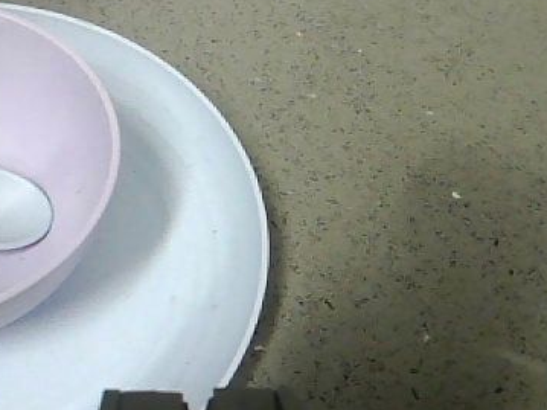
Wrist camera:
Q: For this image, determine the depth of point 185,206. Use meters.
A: 0.299 meters
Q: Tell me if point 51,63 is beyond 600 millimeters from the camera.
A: nope
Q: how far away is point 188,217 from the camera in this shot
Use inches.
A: 11.7 inches
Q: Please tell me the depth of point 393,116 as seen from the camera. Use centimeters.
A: 37.0 centimeters
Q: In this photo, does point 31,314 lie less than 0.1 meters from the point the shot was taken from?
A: nope
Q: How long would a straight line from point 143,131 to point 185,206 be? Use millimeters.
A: 39 millimeters
